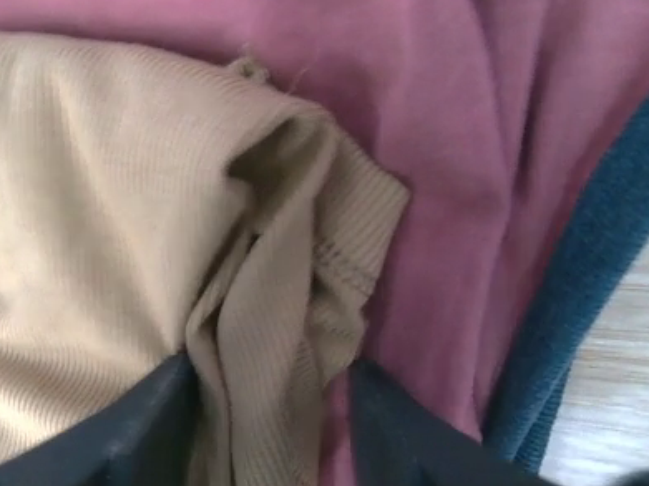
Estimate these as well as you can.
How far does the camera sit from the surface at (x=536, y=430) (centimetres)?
It's 14 cm away.
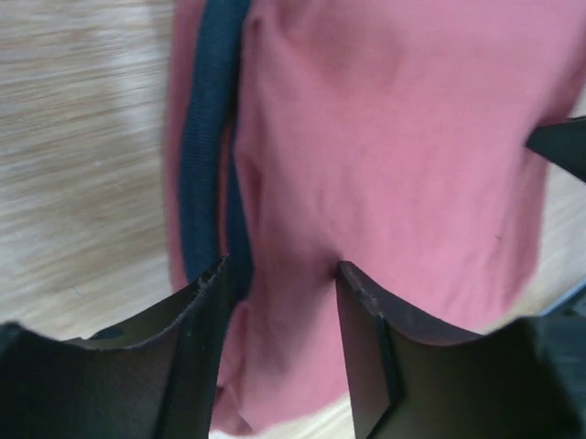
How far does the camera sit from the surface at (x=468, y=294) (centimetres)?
It's 24 cm away.
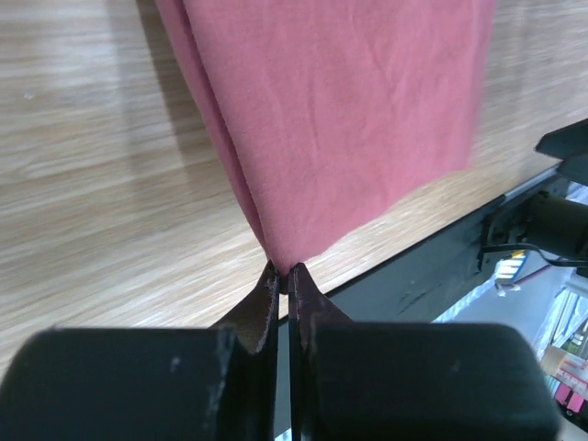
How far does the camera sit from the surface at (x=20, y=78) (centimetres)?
It's 12 cm away.
